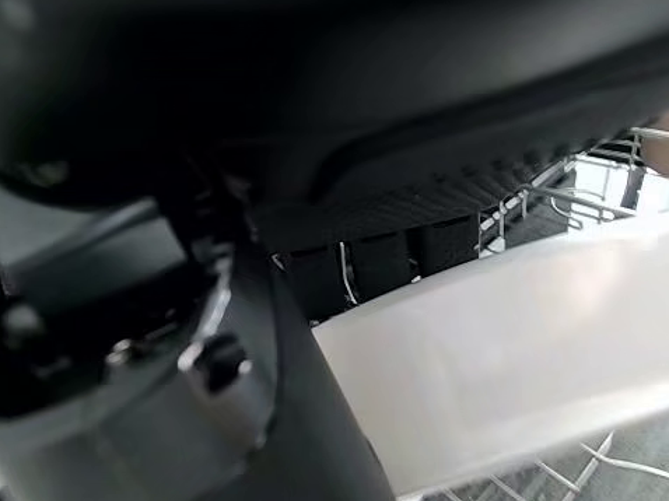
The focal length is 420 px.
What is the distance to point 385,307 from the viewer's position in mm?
107

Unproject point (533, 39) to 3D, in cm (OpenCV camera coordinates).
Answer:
(2.9, -3.1, 6.4)

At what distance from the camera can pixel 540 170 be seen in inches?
3.40

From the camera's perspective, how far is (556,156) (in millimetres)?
83

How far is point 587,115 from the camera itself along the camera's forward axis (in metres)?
0.074

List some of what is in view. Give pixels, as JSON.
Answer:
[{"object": "translucent white plastic dish", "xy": [545, 342]}]

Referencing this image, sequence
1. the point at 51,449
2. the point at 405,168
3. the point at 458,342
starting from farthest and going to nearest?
the point at 458,342 → the point at 405,168 → the point at 51,449

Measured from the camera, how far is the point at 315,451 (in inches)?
2.62

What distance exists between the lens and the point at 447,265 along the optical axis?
0.375ft

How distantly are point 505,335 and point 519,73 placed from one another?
2.71 inches

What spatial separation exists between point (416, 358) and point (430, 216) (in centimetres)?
4.1

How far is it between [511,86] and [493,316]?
0.200 ft

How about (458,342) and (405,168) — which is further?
(458,342)

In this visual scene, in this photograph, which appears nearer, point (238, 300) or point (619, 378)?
point (238, 300)

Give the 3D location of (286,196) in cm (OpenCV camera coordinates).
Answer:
(-0.9, -1.0, 7.5)

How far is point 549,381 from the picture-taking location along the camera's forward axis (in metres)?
0.119

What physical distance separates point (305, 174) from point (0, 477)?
0.200 ft

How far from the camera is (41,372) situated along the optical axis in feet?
0.185
